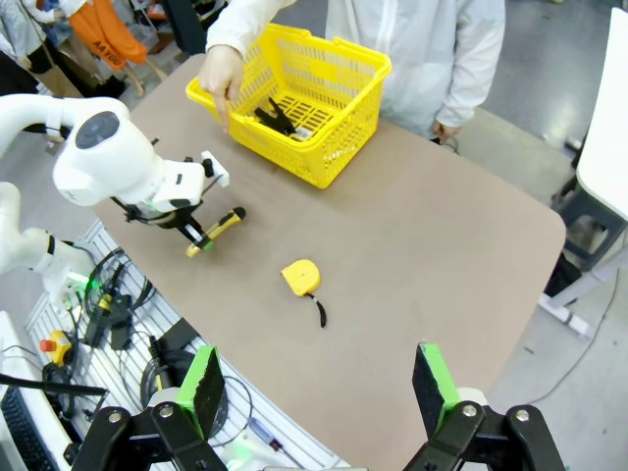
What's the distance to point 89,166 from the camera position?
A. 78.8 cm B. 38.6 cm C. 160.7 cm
B
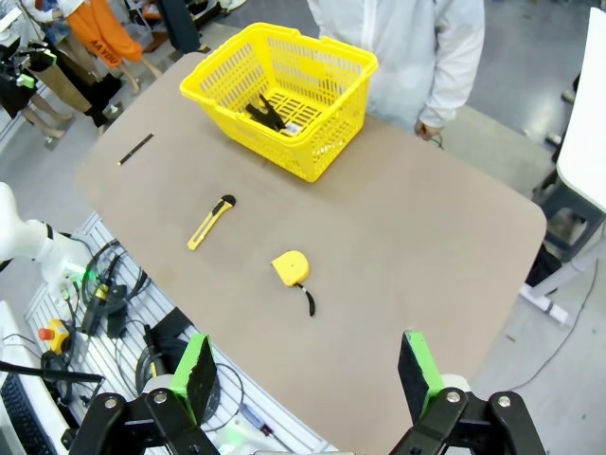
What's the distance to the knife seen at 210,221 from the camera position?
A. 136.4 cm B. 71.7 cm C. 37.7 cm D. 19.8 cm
B
